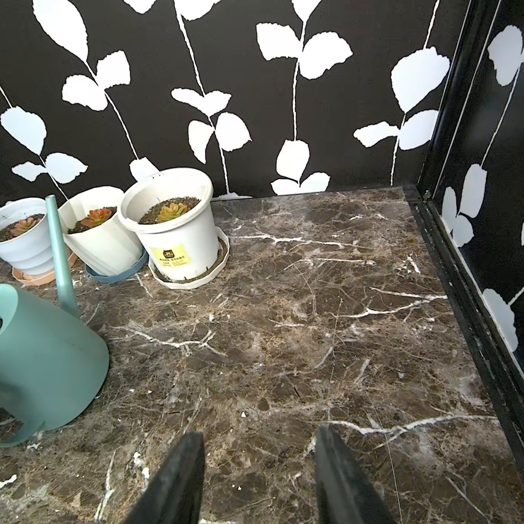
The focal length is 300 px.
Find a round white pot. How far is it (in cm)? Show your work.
Pixel: (181, 241)
Opposite edges: (161, 171), (174, 279)
Apparent size = √((174 - 161)² + (279 - 171)²) = 109 px
Physical size ≈ 19.8 cm
Depth = focal length × physical size / apparent size = 300 × 19.8 / 109 = 54.5 cm
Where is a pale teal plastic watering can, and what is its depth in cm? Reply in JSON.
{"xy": [25, 348], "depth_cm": 35.6}
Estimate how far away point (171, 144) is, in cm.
68.3
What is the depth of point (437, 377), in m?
0.404
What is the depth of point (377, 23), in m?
0.508
